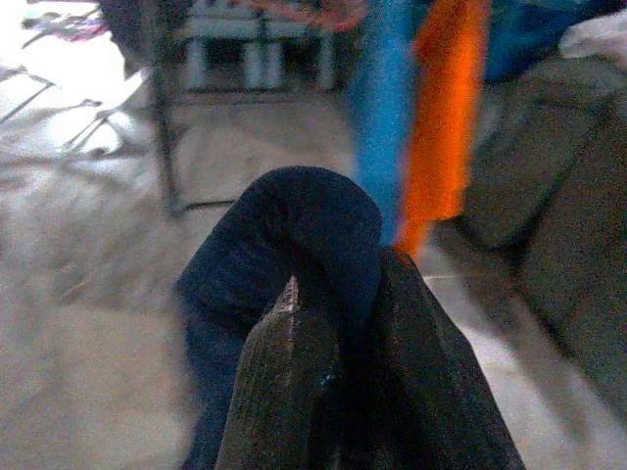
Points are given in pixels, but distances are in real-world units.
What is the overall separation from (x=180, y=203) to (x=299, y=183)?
1.073 meters

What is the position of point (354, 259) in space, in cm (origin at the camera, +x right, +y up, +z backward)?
(0.7, -0.5, -6.9)

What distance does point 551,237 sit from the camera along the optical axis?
2.929ft

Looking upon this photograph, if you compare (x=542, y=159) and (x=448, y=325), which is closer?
(x=448, y=325)

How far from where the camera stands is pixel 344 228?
0.070 meters

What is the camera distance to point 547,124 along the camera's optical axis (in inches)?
33.86

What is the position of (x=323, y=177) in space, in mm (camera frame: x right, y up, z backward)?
(1, 11, -76)

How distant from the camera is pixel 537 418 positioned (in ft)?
2.680

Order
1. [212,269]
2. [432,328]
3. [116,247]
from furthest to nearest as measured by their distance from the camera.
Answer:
[116,247]
[212,269]
[432,328]

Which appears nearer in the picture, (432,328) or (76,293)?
(432,328)

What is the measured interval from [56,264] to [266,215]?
3.523 ft

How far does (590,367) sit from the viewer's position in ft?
2.755

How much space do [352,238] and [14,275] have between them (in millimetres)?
1113

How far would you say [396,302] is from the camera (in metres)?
0.065

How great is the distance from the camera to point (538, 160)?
2.922ft

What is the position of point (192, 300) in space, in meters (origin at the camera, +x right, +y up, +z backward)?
(-0.032, -0.017, -0.101)

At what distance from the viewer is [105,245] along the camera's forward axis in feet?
3.318

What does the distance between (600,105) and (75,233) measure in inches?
49.01

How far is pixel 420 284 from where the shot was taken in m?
0.071

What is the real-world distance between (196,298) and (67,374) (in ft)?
2.884

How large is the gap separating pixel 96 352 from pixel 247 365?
3.000 ft

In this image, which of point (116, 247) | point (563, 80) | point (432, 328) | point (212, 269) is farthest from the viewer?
point (116, 247)

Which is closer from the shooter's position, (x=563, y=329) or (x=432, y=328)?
(x=432, y=328)
